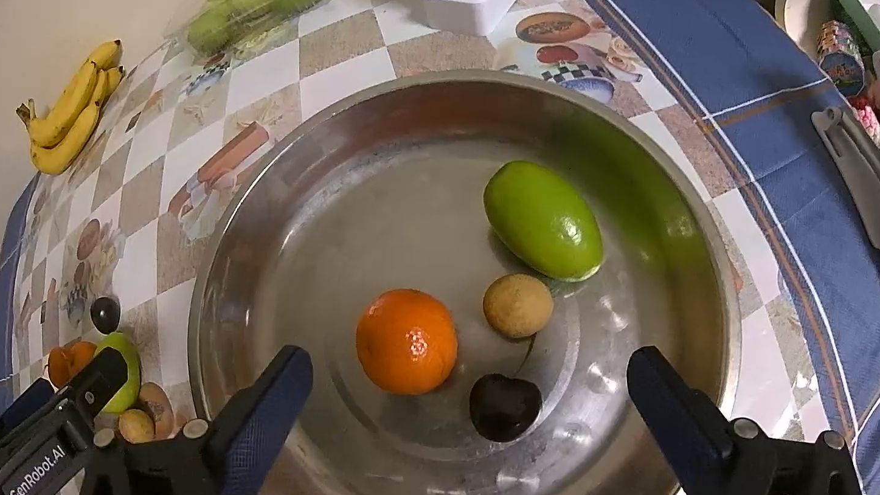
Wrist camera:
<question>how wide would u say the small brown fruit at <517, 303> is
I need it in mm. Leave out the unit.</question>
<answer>25</answer>
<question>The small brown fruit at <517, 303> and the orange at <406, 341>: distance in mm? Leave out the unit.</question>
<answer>42</answer>
